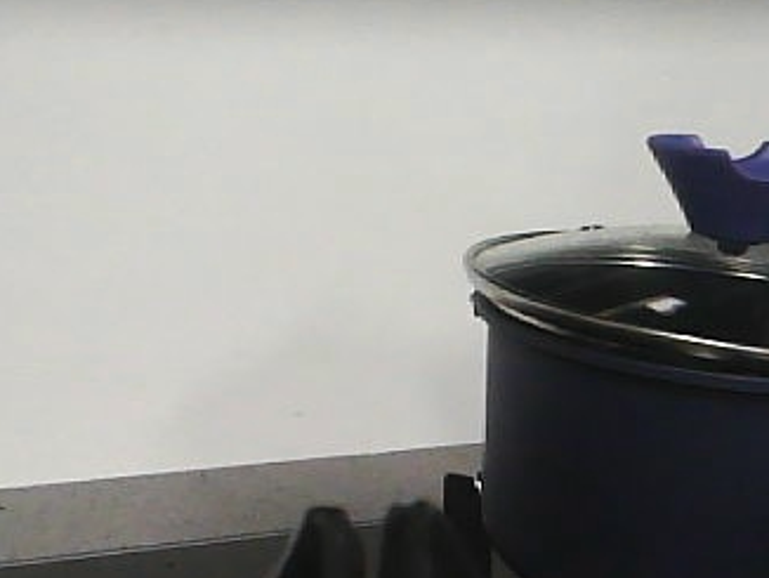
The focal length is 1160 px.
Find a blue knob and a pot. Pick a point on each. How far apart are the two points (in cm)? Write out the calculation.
Blue knob: pixel (741, 201), depth ≈ 34.7 cm
Pot: pixel (758, 458), depth ≈ 30.5 cm
Difference in the image plane ≈ 7.0 cm
Depth difference = 34.7 − 30.5 = 4.2 cm
Total distance = √(difference in the image plane² + depth difference²) = √(7.0² + 4.2²) = 8.2 cm
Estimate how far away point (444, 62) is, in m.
0.609
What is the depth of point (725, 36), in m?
0.653
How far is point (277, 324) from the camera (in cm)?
61.1
